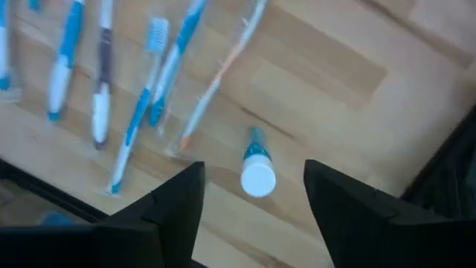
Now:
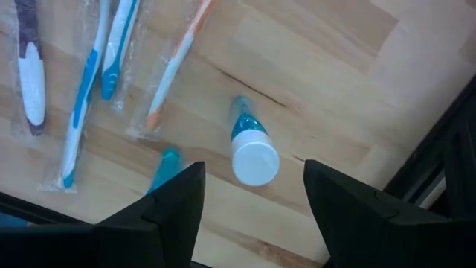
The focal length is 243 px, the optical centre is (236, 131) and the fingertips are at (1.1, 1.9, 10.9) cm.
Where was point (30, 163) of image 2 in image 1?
[90, 172]
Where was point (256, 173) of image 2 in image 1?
[257, 185]
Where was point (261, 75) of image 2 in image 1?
[272, 112]
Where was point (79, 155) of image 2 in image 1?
[127, 168]
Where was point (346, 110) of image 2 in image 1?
[345, 143]
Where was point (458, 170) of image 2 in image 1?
[446, 207]
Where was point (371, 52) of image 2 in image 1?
[365, 96]
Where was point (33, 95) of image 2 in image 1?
[100, 120]
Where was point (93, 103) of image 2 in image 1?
[142, 128]
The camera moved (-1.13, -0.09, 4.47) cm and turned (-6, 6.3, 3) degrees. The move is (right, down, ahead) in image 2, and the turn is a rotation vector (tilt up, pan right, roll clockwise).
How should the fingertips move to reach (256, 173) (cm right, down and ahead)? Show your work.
Same point in image 1: (257, 185)
Lens distortion: small
Without the rotation = (257, 185) rotated by (6, -6.3, -3) degrees = (232, 158)
Parallax in x = 232 − 256 = -24 px
Pixels from centre = 232 − 236 = -4 px
Depth = (focal length × move right − pixels from centre × move ahead) ÷ parallax = (243 × (-1.13) − (-4) × 4.47) ÷ (-24) = (-274.59 − (-17.88)) ÷ (-24) = -256.71 ÷ (-24) = 10.7 cm
Right of the camera = (x − centre x) × depth ÷ focal length = (256 − 236) × 10.7 ÷ 243 = 0.9 cm
Down from the camera = (y − centre y) × depth ÷ focal length = (173 − 131) × 10.7 ÷ 243 = 1.8 cm
Offset = (right, down, depth) − fingertips = (0.9, 1.8, 10.7) − (1.1, 1.9, 10.9) = (-0.2, -0.1, -0.2) cm
If I closed now, would that point be between the fingertips? yes
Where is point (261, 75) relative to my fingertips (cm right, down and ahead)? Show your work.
Same point in image 1: (272, 112)
Lens distortion: small
Without the rotation = (272, 112) rotated by (6, -6.3, -3) degrees = (244, 85)
Parallax in x = 244 − 261 = -17 px
Pixels from centre = 244 − 236 = 8 px
Depth = (focal length × move right − pixels from centre × move ahead) ÷ parallax = (243 × (-1.13) − 8 × 4.47) ÷ (-17) = (-274.59 − 35.76) ÷ (-17) = -310.35 ÷ (-17) = 18.3 cm
Right of the camera = (x − centre x) × depth ÷ focal length = (261 − 236) × 18.3 ÷ 243 = 1.9 cm
Down from the camera = (y − centre y) × depth ÷ focal length = (75 − 131) × 18.3 ÷ 243 = -4.2 cm
Offset = (right, down, depth) − fingertips = (1.9, -4.2, 18.3) − (1.1, 1.9, 10.9) = (0.8, -6.1, 7.4) cm
If I closed now, would that point be between the fingertips? no
